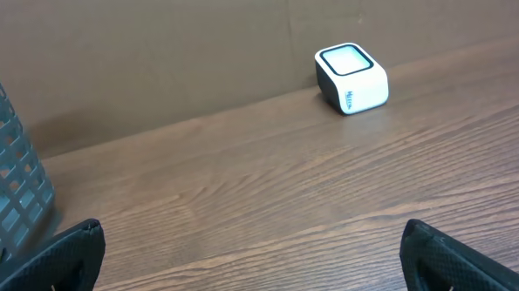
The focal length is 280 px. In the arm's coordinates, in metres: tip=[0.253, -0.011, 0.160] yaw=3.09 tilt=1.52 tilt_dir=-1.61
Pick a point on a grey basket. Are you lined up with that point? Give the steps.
Grey basket: at (10, 190)
Spot straight below the gripper: below the picture
Error right in the picture ~ -0.292 m
Error up in the picture ~ 0.181 m
Picture right, in the arm's axes = (cos(yaw), sin(yaw)) = (cos(3.09), sin(3.09)) = (-0.999, 0.052)
Picture up, in the arm's axes = (-sin(yaw), cos(yaw)) = (-0.052, -0.999)
Move = error right * picture right + error up * picture up = -0.292 * (-0.999, 0.052) + 0.181 * (-0.052, -0.999) = (0.282, -0.196) m
New position = tip + move = (0.253, -0.011) + (0.282, -0.196) = (0.535, -0.207) m
Length of the move = sqrt(0.282**2 + (-0.196)**2) = 0.343 m
Lined up (within 0.02 m)? 0.343 >= 0.02, so no
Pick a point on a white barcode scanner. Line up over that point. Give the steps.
White barcode scanner: at (351, 74)
Spot straight below the gripper: below the picture
Error right in the picture ~ 0.159 m
Error up in the picture ~ 0.400 m
Picture right, in the arm's axes = (cos(yaw), sin(yaw)) = (cos(3.09), sin(3.09)) = (-0.999, 0.052)
Picture up, in the arm's axes = (-sin(yaw), cos(yaw)) = (-0.052, -0.999)
Move = error right * picture right + error up * picture up = 0.159 * (-0.999, 0.052) + 0.400 * (-0.052, -0.999) = (-0.180, -0.391) m
New position = tip + move = (0.253, -0.011) + (-0.180, -0.391) = (0.073, -0.402) m
Length of the move = sqrt((-0.180)**2 + (-0.391)**2) = 0.430 m
Already lined up (within 0.02 m)? 0.430 >= 0.02, so no
